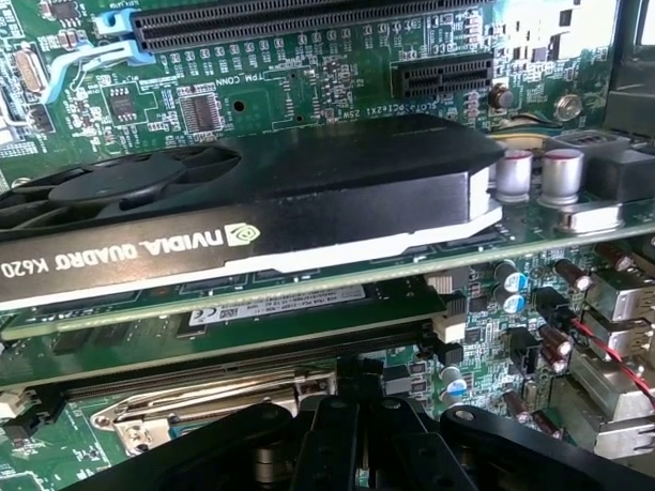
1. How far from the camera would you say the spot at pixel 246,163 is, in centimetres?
Around 7.9cm.
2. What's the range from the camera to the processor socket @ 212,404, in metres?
Maybe 0.162m.
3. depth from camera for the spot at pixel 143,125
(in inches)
About 4.7in from the camera.
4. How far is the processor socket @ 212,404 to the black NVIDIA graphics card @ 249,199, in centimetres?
Close to 12.7cm.
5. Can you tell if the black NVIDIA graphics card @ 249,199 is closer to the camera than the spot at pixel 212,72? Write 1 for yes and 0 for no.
1
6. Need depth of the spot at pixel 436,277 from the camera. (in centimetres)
About 12.9cm.
